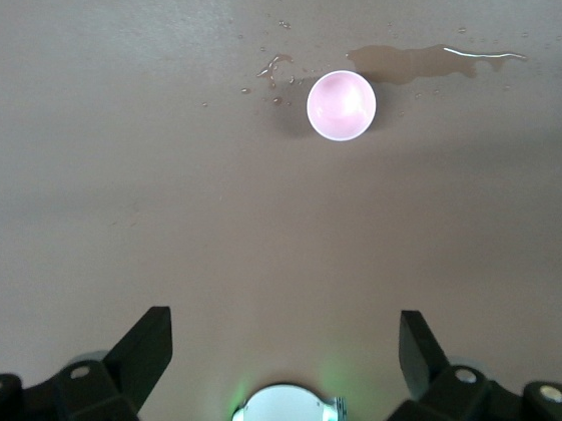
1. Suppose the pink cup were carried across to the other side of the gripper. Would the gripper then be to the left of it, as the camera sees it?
no
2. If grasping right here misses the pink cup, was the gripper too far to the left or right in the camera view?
left
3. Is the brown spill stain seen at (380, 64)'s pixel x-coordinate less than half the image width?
no
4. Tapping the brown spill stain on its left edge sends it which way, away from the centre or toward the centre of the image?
away from the centre
